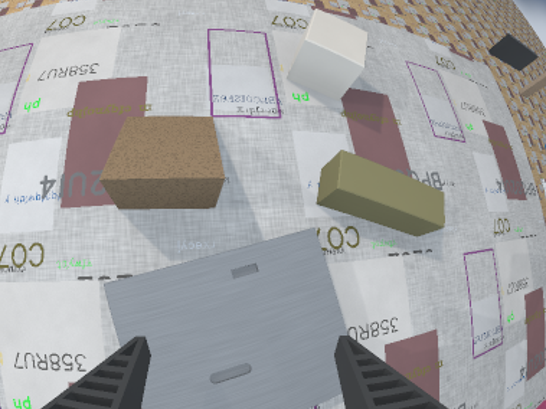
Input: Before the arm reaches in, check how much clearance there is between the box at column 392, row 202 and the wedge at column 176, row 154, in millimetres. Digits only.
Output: 73
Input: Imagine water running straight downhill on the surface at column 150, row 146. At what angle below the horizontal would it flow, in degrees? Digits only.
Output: 36
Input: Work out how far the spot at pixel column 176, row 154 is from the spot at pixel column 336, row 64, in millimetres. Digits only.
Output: 144
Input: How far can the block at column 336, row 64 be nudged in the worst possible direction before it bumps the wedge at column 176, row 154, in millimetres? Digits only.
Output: 77
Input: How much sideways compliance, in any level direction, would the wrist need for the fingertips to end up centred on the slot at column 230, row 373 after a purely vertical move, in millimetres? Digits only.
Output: 23
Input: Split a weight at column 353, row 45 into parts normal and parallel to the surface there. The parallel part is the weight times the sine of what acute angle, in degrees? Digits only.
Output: 0
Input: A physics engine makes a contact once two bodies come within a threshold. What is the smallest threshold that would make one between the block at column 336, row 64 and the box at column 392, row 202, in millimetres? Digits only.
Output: 73
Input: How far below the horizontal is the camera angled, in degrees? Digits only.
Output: 66
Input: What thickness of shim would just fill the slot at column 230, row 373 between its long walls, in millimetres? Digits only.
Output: 7
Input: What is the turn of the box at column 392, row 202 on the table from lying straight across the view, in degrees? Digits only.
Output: 11
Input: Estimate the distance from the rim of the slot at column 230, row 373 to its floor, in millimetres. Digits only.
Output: 4
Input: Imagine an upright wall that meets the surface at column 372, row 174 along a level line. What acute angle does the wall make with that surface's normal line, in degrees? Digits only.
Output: 0
